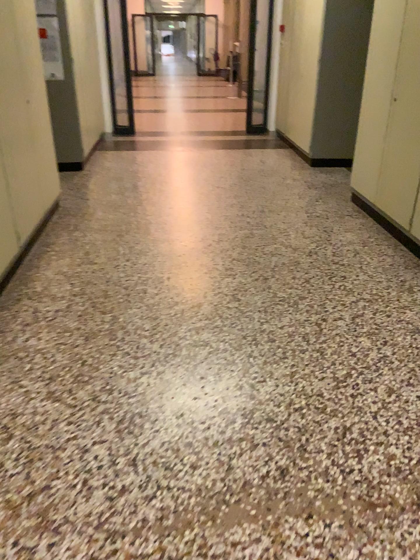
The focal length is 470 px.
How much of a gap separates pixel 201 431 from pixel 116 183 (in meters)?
3.54

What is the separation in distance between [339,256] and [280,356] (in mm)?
1297

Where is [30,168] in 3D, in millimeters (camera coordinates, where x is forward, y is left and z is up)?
(3213, 1231, 727)

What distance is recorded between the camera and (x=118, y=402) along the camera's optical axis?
6.39 feet

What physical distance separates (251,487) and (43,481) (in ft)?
2.34

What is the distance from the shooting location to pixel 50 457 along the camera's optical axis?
1.69 m

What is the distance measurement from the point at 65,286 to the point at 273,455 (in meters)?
1.72

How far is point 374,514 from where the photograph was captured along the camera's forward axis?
1494mm

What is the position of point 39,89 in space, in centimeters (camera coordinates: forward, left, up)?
(356, 130, 141)

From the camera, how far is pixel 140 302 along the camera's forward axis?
2.71 metres

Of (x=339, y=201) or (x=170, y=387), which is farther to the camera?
(x=339, y=201)

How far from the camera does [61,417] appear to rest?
187 centimetres

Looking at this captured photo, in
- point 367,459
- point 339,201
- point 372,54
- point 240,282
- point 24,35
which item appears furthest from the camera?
point 339,201

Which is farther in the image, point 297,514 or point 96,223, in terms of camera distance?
point 96,223

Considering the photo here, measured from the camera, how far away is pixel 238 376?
2111mm

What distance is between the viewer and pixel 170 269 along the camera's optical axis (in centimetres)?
310

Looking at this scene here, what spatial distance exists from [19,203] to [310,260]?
1.93 m

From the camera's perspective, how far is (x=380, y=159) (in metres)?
3.57

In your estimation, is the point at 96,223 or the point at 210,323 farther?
the point at 96,223

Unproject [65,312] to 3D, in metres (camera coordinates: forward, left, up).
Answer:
(2.60, 0.80, -0.22)

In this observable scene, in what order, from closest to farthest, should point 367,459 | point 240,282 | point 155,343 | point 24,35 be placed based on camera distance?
point 367,459
point 155,343
point 240,282
point 24,35

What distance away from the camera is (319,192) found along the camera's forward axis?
4.66 metres

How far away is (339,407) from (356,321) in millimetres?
714
